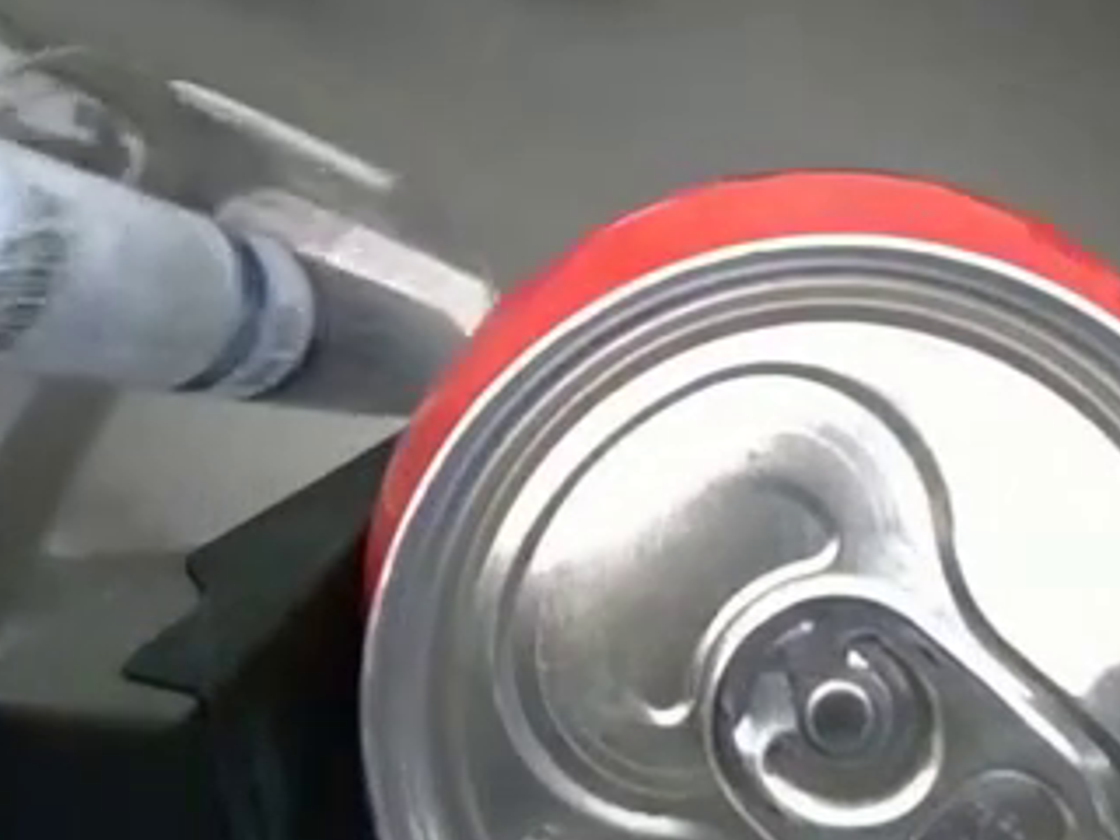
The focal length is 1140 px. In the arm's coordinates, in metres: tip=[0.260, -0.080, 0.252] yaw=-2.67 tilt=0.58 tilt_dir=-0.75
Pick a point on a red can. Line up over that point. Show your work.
Red can: pixel (838, 554)
Going straight down, the gripper lands at: (802, 464)
Gap right in the picture ≈ 0.007 m
Gap up in the picture ≈ -0.006 m
Picture right, in the arm's axes = (cos(yaw), sin(yaw)) = (cos(-2.67), sin(-2.67)) = (-0.891, -0.454)
Picture up, in the arm's axes = (-sin(yaw), cos(yaw)) = (0.454, -0.891)
Move = gap right × picture right + gap up × picture up = 0.007 × (-0.891, -0.454) + (-0.006) × (0.454, -0.891) = (-0.009, 0.002) m
New position = tip + move = (0.260, -0.080) + (-0.009, 0.002) = (0.251, -0.078) m
Distance to move = √((-0.009)² + 0.002²) = 0.009 m
Already lined up (within 0.02 m)? 0.009 < 0.02, so yes
